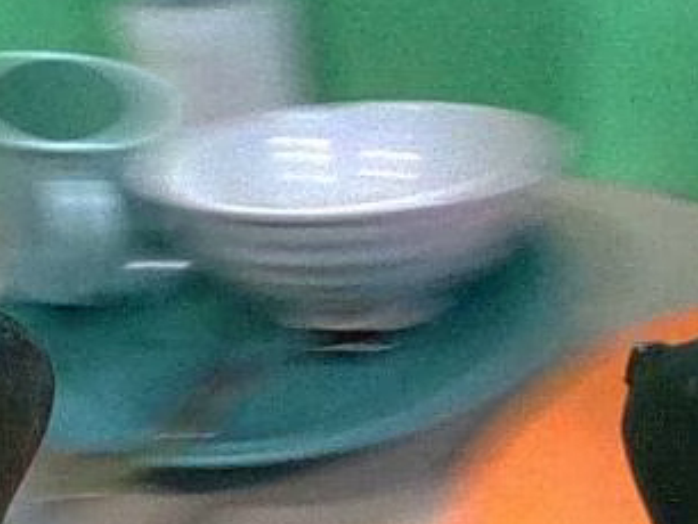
Need the farther of the spot at pixel (x=99, y=488) and the spot at pixel (x=252, y=26) from the camera.
A. the spot at pixel (x=252, y=26) B. the spot at pixel (x=99, y=488)
=> A
Need the farther of the spot at pixel (x=409, y=520) and the spot at pixel (x=165, y=21) from the camera.
A. the spot at pixel (x=409, y=520) B. the spot at pixel (x=165, y=21)
=> B
Need the farther of the spot at pixel (x=213, y=449) and the spot at pixel (x=140, y=308) from the camera.
A. the spot at pixel (x=140, y=308) B. the spot at pixel (x=213, y=449)
=> A
Between the spot at pixel (x=213, y=449) and the spot at pixel (x=99, y=488), what's the distance?
A. 1.4cm B. 2.6cm C. 5.0cm
=> C
Please compute the straight-line distance between the spot at pixel (x=409, y=520) and the spot at pixel (x=165, y=21).
A. 32.8cm B. 195.2cm C. 107.7cm D. 59.5cm
=> A
Checking: how far is the spot at pixel (x=199, y=404) from my camera right now?
A. 32.2cm B. 45.5cm
=> A
what is distance between the spot at pixel (x=252, y=26) and the spot at pixel (x=140, y=308)
A. 10.0cm B. 42.6cm C. 87.9cm D. 20.7cm
=> D
